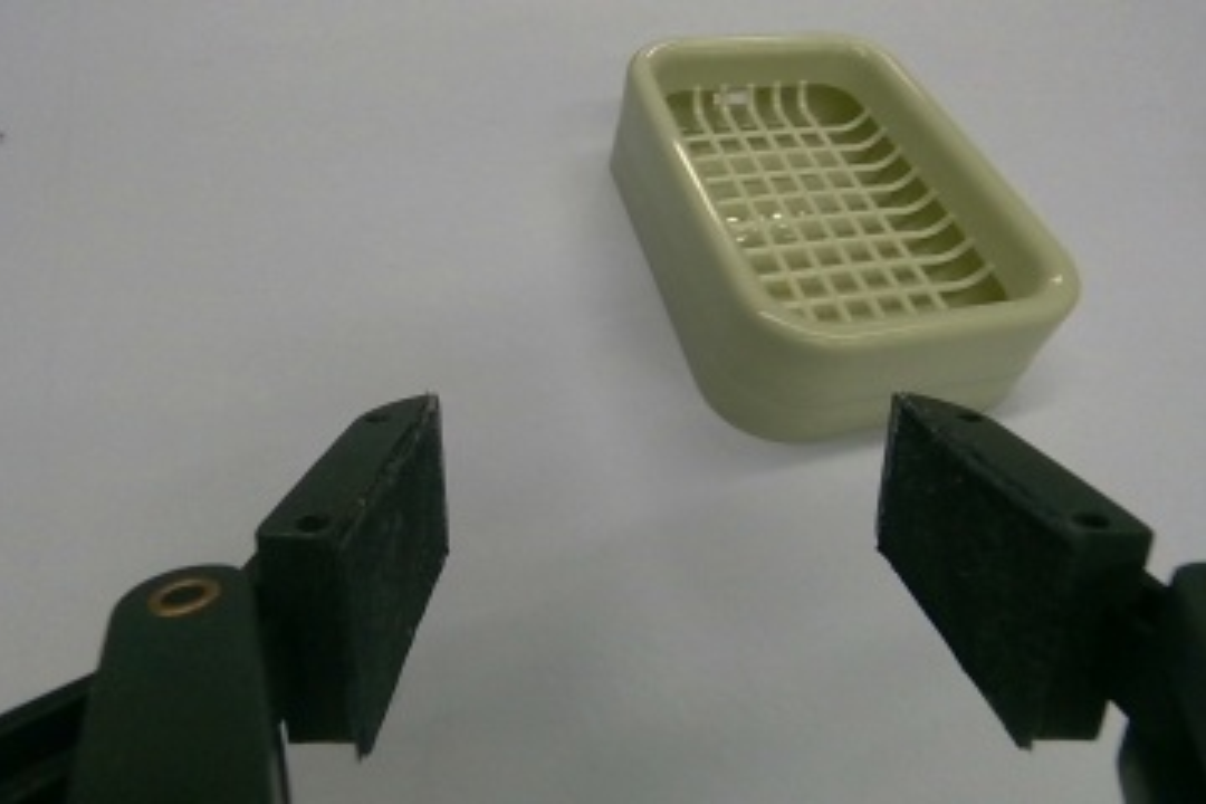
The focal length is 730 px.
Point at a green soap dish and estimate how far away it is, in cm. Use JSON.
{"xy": [862, 273], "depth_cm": 18.6}
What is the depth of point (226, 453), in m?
0.159
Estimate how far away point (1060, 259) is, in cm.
16.8
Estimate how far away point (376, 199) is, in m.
0.212
